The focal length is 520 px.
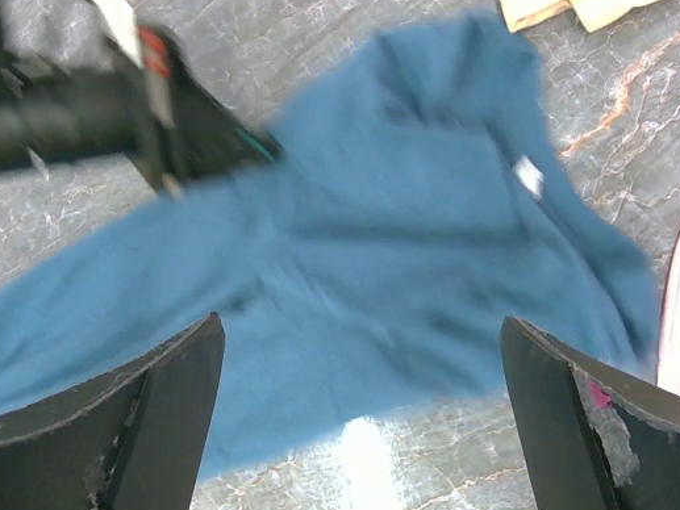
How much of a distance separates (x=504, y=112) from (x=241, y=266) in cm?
22.6

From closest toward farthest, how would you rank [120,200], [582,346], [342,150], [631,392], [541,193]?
[631,392], [582,346], [541,193], [342,150], [120,200]

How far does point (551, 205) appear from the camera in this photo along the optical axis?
13.28 inches

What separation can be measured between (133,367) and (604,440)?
9.0cm

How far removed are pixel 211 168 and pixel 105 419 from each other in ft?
0.948

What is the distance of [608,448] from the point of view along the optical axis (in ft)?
0.268

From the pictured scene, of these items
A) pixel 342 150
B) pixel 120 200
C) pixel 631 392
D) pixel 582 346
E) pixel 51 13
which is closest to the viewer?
pixel 631 392

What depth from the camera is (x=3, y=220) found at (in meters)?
0.502

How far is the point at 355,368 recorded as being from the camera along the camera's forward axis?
372 mm

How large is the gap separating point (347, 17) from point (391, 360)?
0.265m

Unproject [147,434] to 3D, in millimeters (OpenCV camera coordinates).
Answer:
(-37, 34, 100)

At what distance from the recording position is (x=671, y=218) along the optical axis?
315mm

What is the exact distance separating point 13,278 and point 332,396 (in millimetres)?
329

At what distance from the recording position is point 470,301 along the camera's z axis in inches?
13.80

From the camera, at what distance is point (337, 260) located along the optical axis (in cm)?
38.0

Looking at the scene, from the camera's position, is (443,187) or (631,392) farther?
(443,187)

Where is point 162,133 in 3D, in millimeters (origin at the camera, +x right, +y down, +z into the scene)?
(-106, -73, 314)

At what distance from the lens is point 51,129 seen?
28.9 cm

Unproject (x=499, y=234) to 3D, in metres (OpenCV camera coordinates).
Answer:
(0.109, -0.014, 0.347)

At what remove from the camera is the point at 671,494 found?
0.212 ft

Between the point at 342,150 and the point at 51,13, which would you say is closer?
the point at 342,150

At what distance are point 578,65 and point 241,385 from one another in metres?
0.335

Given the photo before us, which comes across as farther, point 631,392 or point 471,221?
point 471,221
